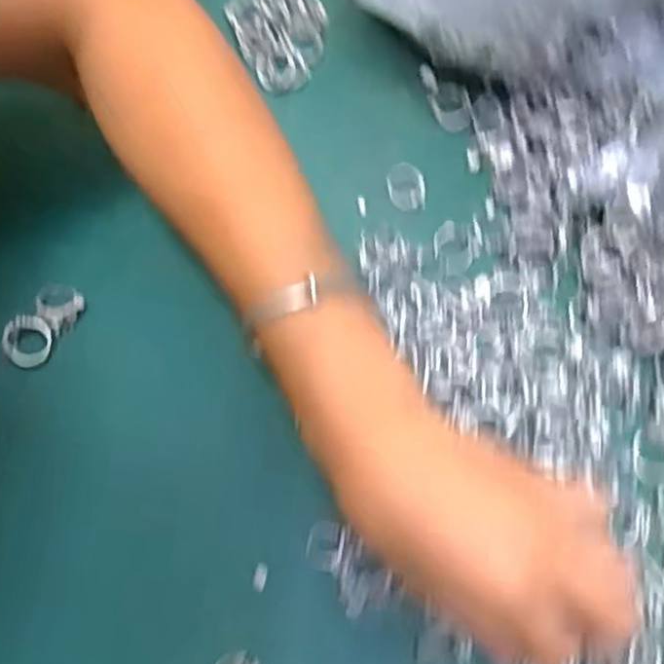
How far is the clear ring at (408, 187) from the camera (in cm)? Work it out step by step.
Edge pixels: (405, 162), (405, 212)
True size ≈ 2.7 cm
Size in the image = 212 − 162 = 50 px
Focal length ≈ 710 px
Distance = focal length × true size ÷ size in the image = 710 × 2.7 ÷ 50 = 38.3 cm
